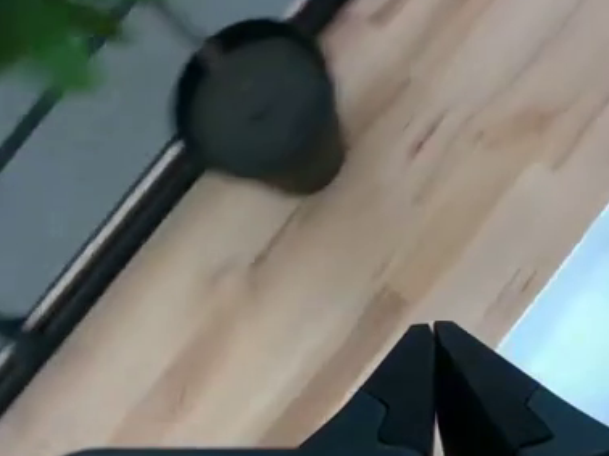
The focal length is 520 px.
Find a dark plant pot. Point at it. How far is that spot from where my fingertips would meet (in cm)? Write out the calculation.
Where the fingertips would meet: at (430, 346), depth ≈ 11.0 cm
Dark plant pot: at (260, 107), depth ≈ 36.2 cm
Ahead = object depth - fingertip depth = 36.2 - 11.0 = 25.2 cm
Right of the fingertips ≈ -9.5 cm
Down from the fingertips ≈ -12.2 cm
Distance = sqrt(ahead^2 + right^2 + down^2) = sqrt(25.2^2 + (-9.5)^2 + (-12.2)^2) = 29.6 cm
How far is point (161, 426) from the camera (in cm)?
41.2
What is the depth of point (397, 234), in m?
0.411
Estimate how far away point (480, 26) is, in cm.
43.8
